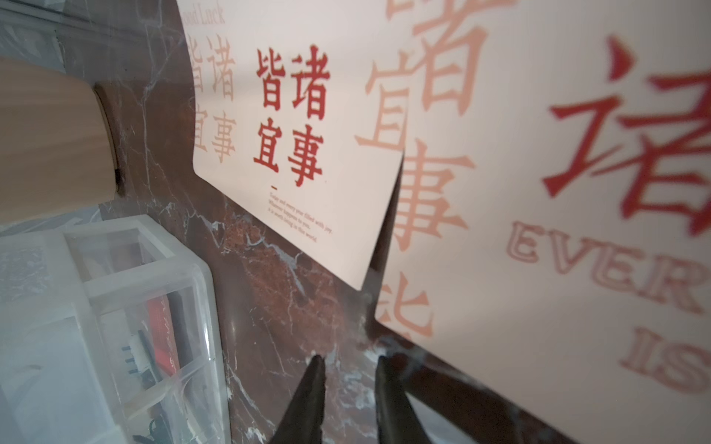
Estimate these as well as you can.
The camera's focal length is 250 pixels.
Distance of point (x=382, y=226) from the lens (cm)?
8.4 centimeters.
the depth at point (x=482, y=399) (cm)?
7.5 centimeters.
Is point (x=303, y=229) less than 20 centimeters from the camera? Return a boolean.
True
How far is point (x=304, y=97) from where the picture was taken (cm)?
9.5 centimeters.
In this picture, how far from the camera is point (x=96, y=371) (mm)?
153 millimeters.
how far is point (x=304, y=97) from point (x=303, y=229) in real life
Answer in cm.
4.8 centimeters.
